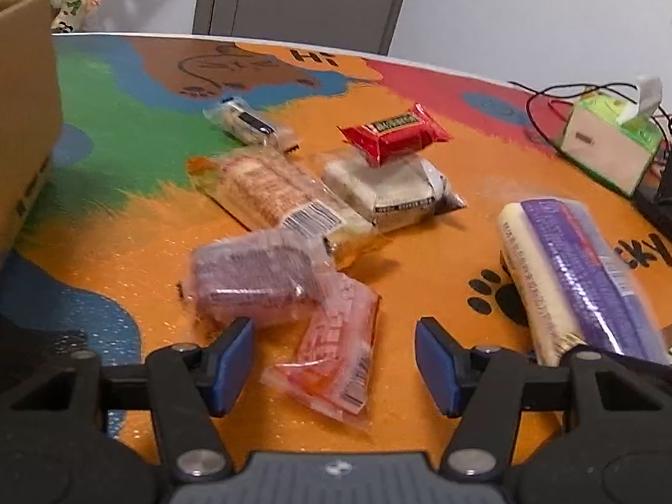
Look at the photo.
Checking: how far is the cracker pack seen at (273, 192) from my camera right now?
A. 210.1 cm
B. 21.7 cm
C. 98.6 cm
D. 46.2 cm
B
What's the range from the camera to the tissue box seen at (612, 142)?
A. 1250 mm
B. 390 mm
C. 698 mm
B
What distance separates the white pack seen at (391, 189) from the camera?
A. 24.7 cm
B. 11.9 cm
A
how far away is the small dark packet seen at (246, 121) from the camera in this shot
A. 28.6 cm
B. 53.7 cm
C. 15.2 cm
A
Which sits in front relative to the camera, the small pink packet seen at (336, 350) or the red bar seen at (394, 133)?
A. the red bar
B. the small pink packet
B
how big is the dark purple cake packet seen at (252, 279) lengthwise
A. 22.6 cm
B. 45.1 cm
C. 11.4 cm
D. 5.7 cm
D
